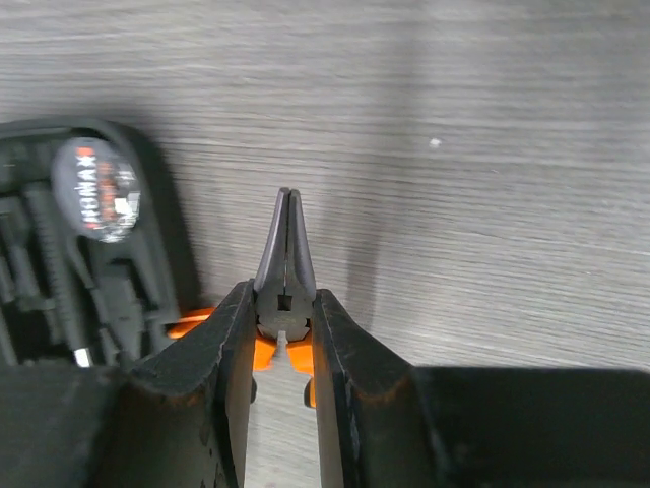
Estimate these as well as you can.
**Which one's further back, the surface at (446, 203) or the surface at (85, 325)?**
The surface at (85, 325).

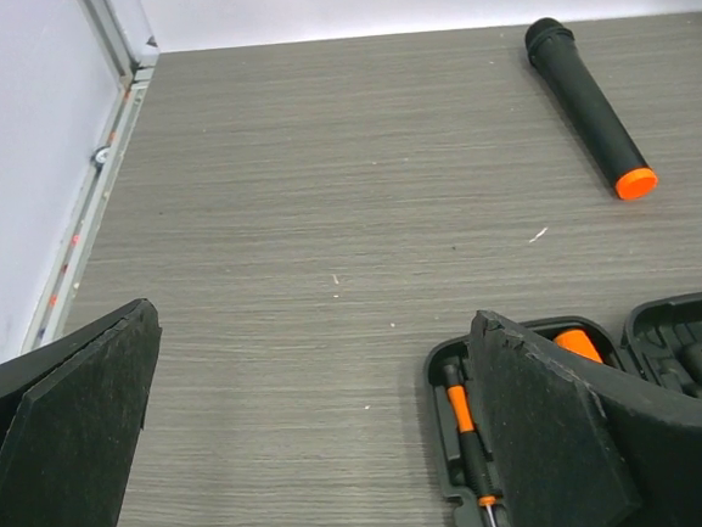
**Which one's further back, the surface at (690, 174) or the surface at (93, 125)?**
The surface at (93, 125).

